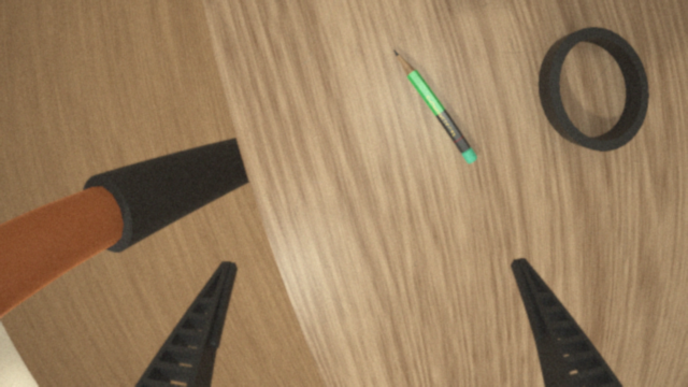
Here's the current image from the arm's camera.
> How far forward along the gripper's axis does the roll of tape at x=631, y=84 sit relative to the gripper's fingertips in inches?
5.2 inches
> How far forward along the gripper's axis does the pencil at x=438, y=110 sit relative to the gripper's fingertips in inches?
5.7 inches
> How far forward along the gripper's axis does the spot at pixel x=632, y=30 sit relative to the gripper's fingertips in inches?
6.4 inches
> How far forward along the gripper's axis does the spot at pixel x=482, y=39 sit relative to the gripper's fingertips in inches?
6.7 inches
